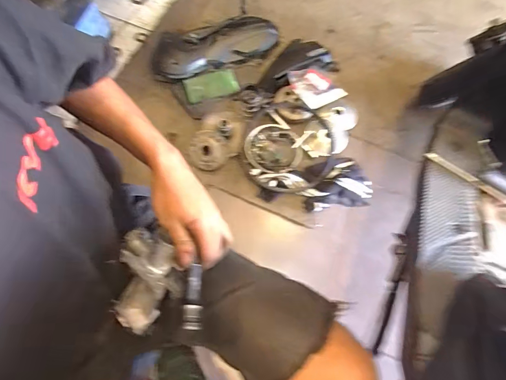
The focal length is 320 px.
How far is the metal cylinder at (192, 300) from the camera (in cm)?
35.0
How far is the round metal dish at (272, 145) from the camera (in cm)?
90.3
